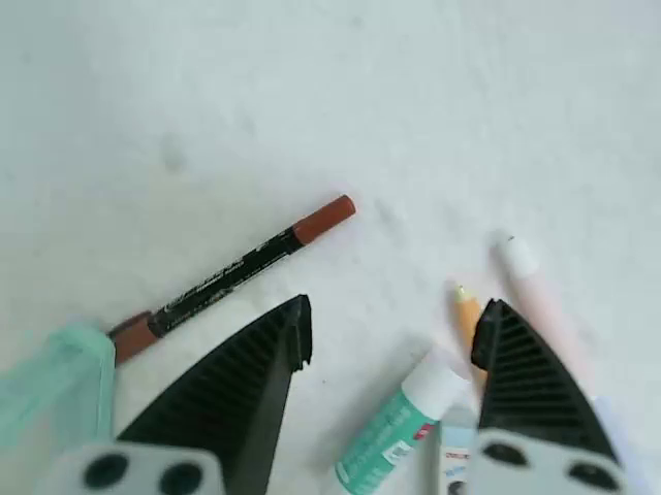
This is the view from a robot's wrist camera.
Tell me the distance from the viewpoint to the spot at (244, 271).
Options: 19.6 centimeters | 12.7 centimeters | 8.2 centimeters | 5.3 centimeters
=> 19.6 centimeters
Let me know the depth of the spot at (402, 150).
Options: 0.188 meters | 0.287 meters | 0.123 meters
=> 0.188 meters
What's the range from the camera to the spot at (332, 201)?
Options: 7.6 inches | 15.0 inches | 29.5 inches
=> 7.6 inches
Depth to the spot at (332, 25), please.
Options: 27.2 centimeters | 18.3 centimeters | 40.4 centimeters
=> 18.3 centimeters
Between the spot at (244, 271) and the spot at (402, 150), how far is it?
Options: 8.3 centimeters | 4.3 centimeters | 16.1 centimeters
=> 8.3 centimeters
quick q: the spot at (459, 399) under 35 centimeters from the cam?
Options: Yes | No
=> Yes
